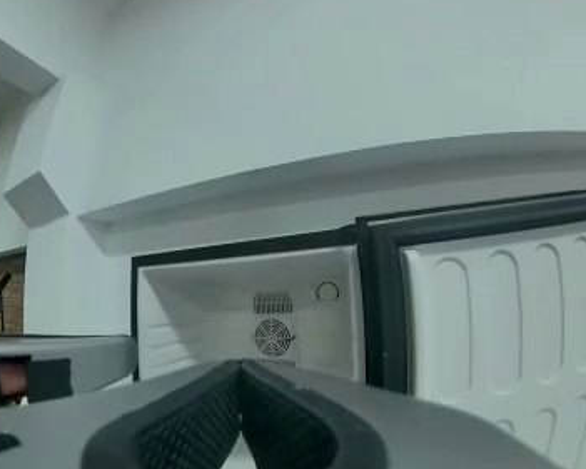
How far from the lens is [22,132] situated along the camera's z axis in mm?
707

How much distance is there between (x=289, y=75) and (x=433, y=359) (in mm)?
727

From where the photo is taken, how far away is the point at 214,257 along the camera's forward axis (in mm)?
356

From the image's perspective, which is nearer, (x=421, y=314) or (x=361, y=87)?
(x=421, y=314)

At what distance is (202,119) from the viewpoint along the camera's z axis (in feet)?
2.244

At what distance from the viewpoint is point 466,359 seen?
8.41 inches

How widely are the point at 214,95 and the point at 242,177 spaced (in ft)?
0.966

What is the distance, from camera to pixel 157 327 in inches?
16.10

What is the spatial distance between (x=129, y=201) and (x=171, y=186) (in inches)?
6.75

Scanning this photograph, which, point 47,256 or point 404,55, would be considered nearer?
point 404,55

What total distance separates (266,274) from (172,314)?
0.730 feet

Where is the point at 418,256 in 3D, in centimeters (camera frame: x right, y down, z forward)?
(12.2, 2.0, 24.1)

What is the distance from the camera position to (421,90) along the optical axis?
0.579 metres

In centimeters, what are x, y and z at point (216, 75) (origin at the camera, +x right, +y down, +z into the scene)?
(-22.9, -51.4, 71.0)

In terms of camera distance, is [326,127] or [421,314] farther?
[326,127]

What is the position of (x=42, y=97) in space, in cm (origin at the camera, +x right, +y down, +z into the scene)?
(-109.7, -64.9, 71.9)

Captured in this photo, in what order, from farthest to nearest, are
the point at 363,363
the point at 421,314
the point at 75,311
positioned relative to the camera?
the point at 75,311
the point at 363,363
the point at 421,314

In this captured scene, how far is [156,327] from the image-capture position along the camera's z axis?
406mm

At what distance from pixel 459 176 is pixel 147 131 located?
3.184 ft

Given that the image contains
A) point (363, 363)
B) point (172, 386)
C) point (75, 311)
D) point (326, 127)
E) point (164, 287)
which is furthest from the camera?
point (75, 311)

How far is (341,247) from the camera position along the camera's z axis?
0.313 meters

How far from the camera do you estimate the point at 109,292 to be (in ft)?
2.648

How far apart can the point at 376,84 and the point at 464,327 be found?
0.610 m
